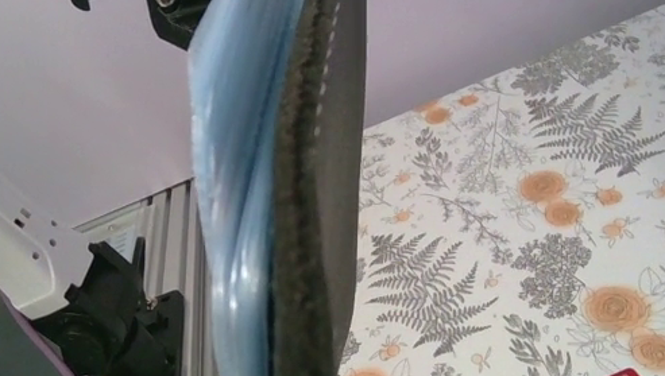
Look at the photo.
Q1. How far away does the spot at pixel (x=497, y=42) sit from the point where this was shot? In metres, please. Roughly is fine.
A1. It's about 0.74 m away.

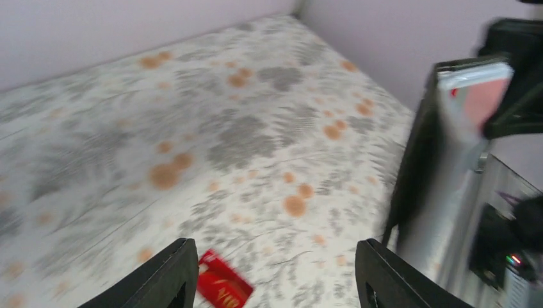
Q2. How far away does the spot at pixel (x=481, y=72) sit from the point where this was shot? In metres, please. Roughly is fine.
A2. It's about 0.16 m away.

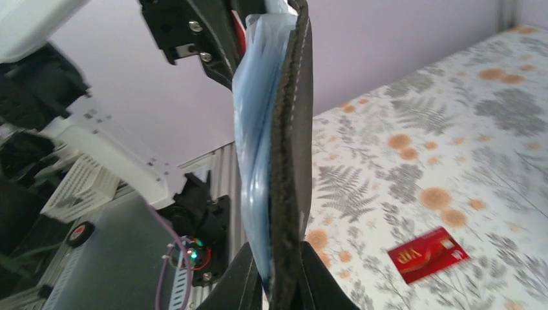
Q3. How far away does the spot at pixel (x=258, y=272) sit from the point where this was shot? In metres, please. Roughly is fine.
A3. It's about 0.07 m away.

